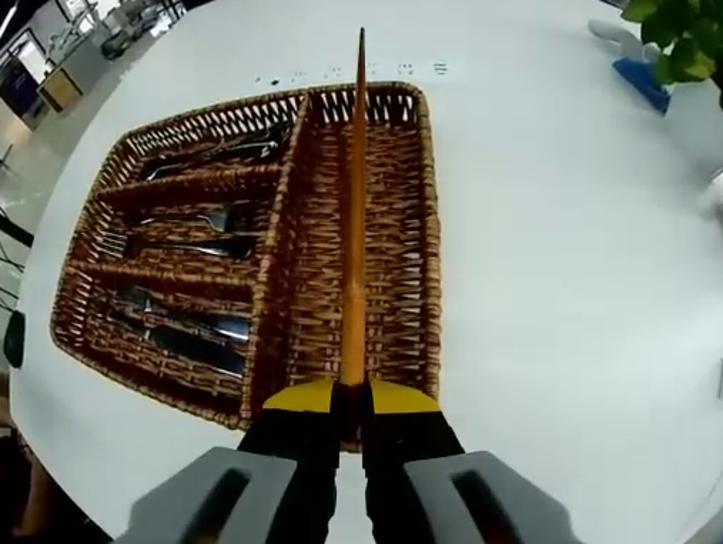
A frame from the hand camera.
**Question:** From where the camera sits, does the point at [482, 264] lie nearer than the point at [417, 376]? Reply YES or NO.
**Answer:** NO

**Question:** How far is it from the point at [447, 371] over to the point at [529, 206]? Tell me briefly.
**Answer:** They're about 15 cm apart.

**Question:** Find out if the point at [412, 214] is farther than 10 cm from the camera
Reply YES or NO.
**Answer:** YES

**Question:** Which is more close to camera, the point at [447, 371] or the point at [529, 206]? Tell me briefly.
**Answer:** Going with the point at [447, 371].

